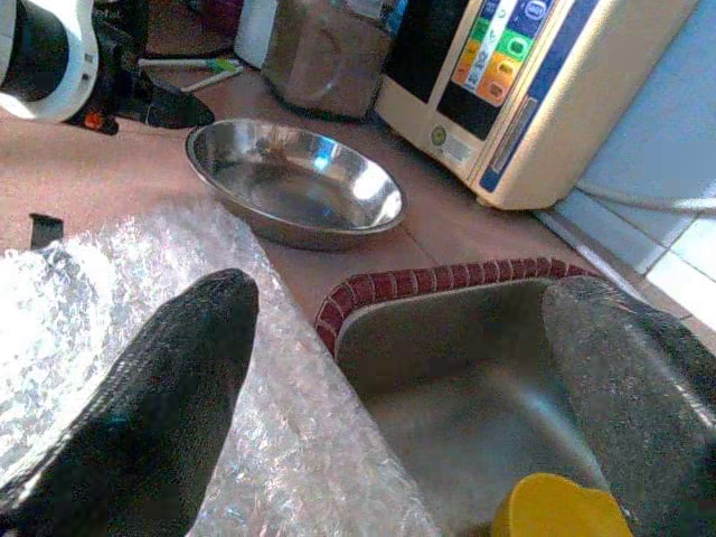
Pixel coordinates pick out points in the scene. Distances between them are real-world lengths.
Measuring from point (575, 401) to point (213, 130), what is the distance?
0.979 feet

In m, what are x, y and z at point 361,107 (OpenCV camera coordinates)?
(0.006, -0.176, 0.511)

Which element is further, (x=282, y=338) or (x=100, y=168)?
(x=100, y=168)

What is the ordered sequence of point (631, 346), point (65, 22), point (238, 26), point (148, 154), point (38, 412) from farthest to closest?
point (238, 26)
point (148, 154)
point (65, 22)
point (38, 412)
point (631, 346)

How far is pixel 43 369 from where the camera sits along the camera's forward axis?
0.150 m

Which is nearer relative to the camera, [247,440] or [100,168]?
[247,440]

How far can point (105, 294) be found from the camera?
0.595ft

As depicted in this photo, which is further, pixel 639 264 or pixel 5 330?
pixel 639 264

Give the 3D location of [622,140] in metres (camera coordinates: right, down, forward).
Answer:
(0.278, -0.128, 0.468)

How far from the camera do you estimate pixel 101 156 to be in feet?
1.010

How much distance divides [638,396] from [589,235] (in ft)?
1.569

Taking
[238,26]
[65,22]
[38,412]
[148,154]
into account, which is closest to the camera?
[38,412]

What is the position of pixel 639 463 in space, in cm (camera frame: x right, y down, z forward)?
(4.5, 3.2, 7.1)

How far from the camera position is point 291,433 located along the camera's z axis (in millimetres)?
154

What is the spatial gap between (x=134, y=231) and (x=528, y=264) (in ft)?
1.035

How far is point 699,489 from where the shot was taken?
0.197 ft

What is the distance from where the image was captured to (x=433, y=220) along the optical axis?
395 mm

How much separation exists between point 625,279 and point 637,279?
18 millimetres

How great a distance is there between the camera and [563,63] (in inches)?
13.78

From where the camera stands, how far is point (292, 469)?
14.4 cm

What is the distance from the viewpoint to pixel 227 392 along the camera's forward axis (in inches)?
3.18

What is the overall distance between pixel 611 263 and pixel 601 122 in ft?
0.464

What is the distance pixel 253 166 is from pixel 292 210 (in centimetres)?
5.5
